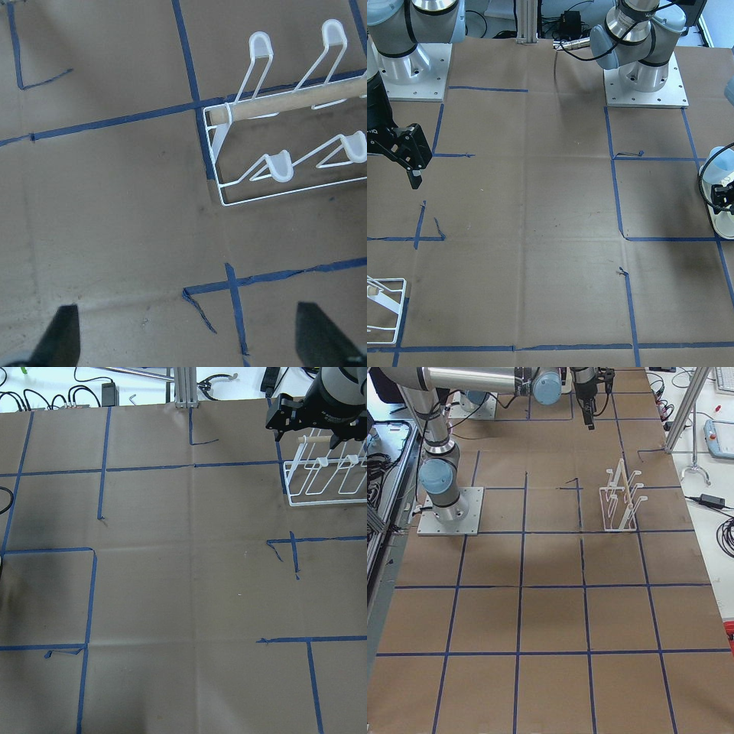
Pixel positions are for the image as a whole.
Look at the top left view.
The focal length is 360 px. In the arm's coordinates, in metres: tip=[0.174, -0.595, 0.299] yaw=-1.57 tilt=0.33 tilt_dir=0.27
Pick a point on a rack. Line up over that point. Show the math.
Rack: at (282, 166)
Spot straight below the gripper: (192, 276)
Error right in the picture ~ 0.082 m
Error up in the picture ~ 0.098 m
Picture right, in the arm's axes = (cos(yaw), sin(yaw)) = (cos(-1.57), sin(-1.57)) = (0.001, -1.000)
Picture up, in the arm's axes = (-sin(yaw), cos(yaw)) = (1.000, 0.001)
Move = error right * picture right + error up * picture up = 0.082 * (0.001, -1.000) + 0.098 * (1.000, 0.001) = (0.098, -0.082) m
Goal = tip + move = (0.174, -0.595) + (0.098, -0.082) = (0.272, -0.677) m
Distance to move = sqrt(0.098**2 + (-0.082)**2) = 0.128 m
Already lined up (within 0.02 m)? 0.128 >= 0.02, so no
